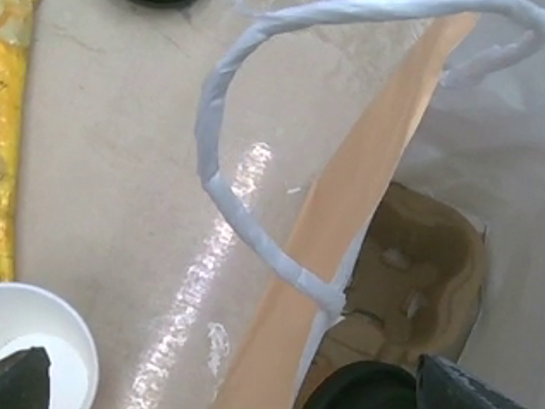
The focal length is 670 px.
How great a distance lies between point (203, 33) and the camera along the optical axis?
489 mm

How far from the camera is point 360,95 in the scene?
0.49 metres

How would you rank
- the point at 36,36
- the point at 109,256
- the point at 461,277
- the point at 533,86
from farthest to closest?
the point at 36,36 → the point at 109,256 → the point at 461,277 → the point at 533,86

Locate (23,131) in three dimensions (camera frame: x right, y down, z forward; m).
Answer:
(-0.165, -0.048, 0.446)

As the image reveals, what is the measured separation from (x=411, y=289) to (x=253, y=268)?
0.342 feet

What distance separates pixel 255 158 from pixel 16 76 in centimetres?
16.4

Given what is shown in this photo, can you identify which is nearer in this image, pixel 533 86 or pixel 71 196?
pixel 533 86

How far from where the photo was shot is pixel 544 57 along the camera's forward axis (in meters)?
0.25

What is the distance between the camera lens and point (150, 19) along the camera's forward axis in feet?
1.59

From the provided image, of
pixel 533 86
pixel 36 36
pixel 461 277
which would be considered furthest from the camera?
pixel 36 36

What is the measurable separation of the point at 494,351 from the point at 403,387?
8.1cm

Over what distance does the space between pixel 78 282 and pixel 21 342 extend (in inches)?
2.89

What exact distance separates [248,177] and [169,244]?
7.1 centimetres

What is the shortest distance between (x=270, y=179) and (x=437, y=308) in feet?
0.47

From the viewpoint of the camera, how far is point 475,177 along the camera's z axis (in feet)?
1.27

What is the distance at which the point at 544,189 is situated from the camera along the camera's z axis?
0.36m

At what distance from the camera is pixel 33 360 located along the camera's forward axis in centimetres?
13.5

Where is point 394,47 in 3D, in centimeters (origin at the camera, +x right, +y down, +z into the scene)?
(9.0, -11.6, 50.8)

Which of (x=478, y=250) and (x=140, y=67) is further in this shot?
(x=140, y=67)

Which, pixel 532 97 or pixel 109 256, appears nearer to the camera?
pixel 532 97

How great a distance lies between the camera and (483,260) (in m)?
0.40

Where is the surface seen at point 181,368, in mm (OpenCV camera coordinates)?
(-57, 103, 411)

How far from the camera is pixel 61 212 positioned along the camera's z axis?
43.2 cm
